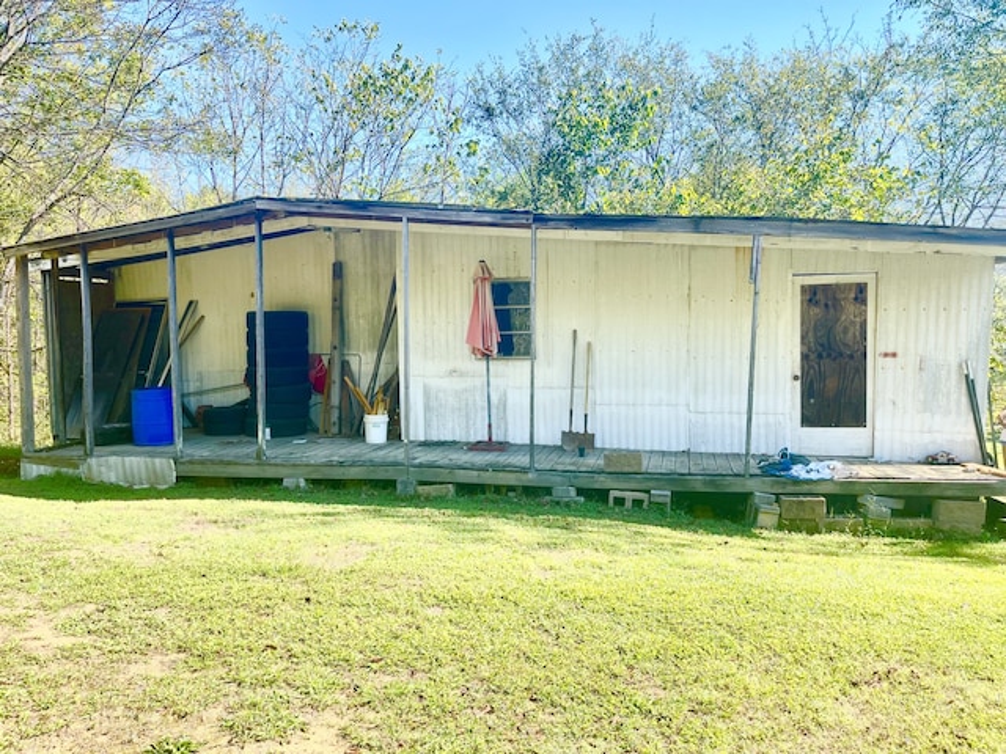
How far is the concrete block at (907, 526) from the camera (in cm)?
537.9
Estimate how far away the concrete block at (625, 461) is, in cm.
582.0
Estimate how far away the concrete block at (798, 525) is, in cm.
532.0
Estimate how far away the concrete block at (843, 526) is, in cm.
532.0
